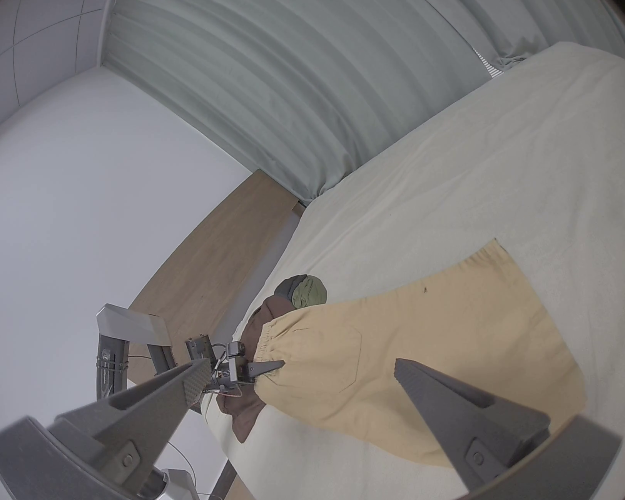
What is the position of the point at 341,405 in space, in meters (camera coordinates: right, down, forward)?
(0.046, 0.230, 0.247)

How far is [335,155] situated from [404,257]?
1002mm

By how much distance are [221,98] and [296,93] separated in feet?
1.760

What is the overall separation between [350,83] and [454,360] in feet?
3.990

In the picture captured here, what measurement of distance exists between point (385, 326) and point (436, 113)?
1.134 m

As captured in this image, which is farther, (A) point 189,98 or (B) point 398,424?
(A) point 189,98

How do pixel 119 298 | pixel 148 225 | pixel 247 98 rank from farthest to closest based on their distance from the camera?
pixel 247 98, pixel 148 225, pixel 119 298

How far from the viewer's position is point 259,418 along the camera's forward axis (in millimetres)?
374

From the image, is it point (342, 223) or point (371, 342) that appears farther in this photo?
point (342, 223)

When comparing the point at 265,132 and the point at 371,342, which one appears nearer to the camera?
the point at 371,342

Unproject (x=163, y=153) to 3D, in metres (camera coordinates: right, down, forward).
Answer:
(-0.985, -0.666, 1.064)

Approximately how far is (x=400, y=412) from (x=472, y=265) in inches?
9.01

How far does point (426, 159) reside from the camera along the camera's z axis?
0.602m

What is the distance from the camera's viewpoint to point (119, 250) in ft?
2.428

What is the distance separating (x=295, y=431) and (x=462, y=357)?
0.317 meters

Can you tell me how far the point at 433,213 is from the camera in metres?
0.417

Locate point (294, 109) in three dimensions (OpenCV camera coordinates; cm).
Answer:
(-9.6, -84.5, 106.5)

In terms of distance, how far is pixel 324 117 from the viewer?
1054 millimetres

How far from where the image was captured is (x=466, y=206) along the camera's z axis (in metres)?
0.346

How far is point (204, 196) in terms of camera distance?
114.6 centimetres

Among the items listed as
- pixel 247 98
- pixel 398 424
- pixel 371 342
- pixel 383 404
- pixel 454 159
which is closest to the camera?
pixel 398 424

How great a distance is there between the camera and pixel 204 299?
881 mm

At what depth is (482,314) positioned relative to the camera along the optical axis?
199mm
